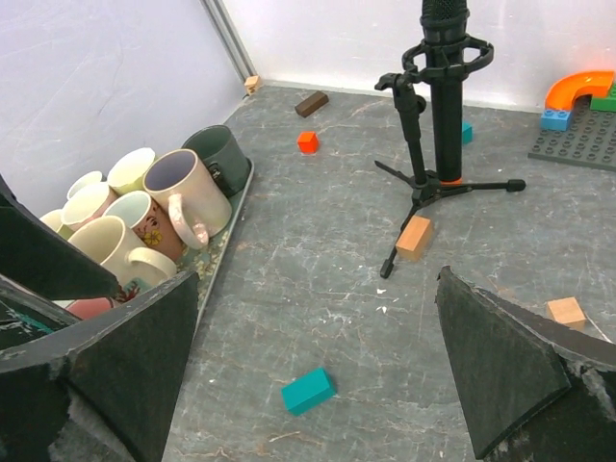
Operator: If the cream mug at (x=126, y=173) were pushed sideways toward the image's nearest edge, would it go left or right?
[A] left
[B] right
Robot: A
Operator: If someone viewed this photo upside down, would the teal block at (x=310, y=390) look lower than the cream mug to them?
[A] yes
[B] no
Robot: B
Operator: To set a block down between the teal block at (x=310, y=390) and the cream mug in the image, which side of the cream mug should it go on, left or right?
[A] right
[B] left
Robot: A
